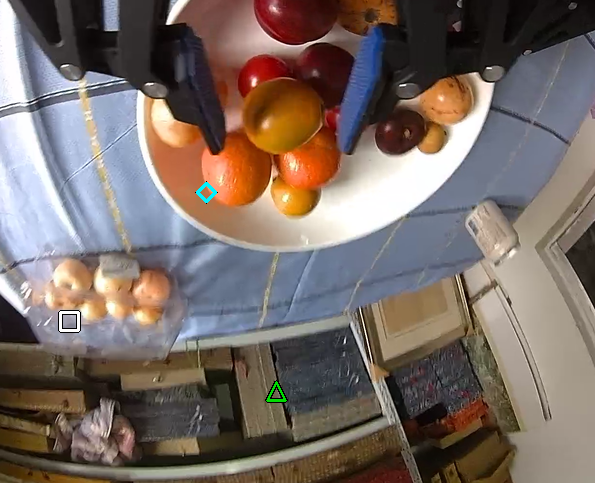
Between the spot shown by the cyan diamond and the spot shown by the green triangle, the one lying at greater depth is the spot shown by the green triangle.
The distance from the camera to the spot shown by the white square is 22.5 centimetres.
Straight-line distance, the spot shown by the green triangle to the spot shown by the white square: 104.0 centimetres.
